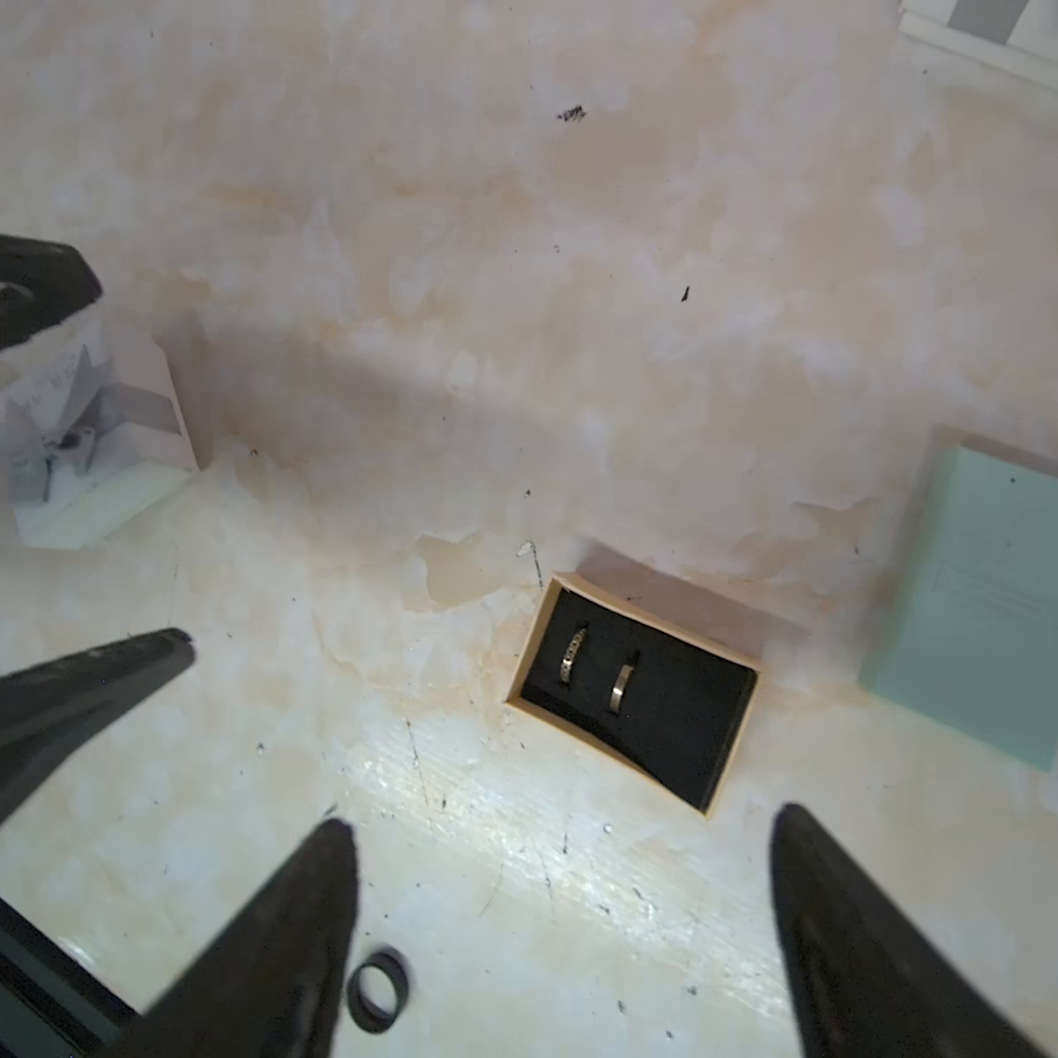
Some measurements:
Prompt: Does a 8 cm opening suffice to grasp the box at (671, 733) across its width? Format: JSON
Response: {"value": true}

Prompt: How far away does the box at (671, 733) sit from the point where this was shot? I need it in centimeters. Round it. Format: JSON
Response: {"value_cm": 20}

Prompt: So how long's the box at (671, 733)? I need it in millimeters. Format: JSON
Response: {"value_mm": 79}

